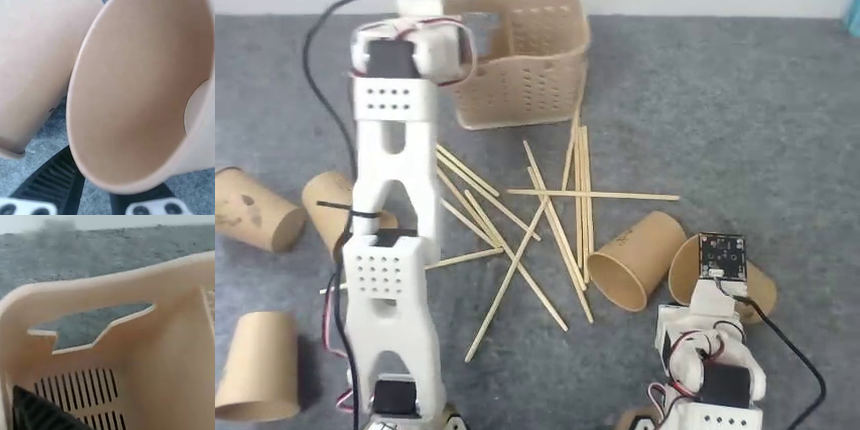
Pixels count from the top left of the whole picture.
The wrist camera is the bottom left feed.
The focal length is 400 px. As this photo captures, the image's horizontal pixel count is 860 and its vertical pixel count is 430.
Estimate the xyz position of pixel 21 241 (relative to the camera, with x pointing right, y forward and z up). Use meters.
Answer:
(-0.066, 0.302, 0.062)

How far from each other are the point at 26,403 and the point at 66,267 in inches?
7.66

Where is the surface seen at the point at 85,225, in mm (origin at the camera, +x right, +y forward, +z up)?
(-18, 318, 77)

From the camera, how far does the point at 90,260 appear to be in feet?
1.003

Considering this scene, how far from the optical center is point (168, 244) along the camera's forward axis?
0.325 meters

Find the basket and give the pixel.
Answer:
(180, 335)

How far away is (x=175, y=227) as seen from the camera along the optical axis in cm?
33.2

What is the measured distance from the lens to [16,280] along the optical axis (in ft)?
0.944

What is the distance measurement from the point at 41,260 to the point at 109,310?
6.3cm

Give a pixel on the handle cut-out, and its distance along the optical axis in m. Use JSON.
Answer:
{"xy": [91, 322], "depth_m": 0.286}

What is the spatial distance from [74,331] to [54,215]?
100mm

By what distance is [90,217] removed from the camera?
32.2cm

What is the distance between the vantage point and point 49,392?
0.247m

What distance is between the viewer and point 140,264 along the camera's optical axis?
0.312m

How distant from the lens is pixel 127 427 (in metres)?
0.250
